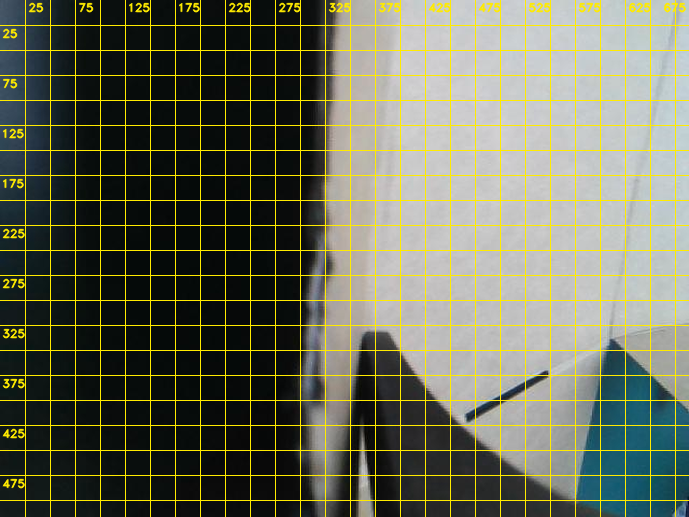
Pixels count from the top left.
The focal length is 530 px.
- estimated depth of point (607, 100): 238 millimeters
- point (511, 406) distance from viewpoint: 255 millimeters
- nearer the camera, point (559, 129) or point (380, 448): point (380, 448)
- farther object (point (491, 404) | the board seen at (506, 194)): point (491, 404)
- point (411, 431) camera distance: 77 millimeters
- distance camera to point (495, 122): 194 millimeters
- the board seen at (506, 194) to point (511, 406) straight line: 109 millimeters
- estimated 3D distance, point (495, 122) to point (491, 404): 129 millimeters
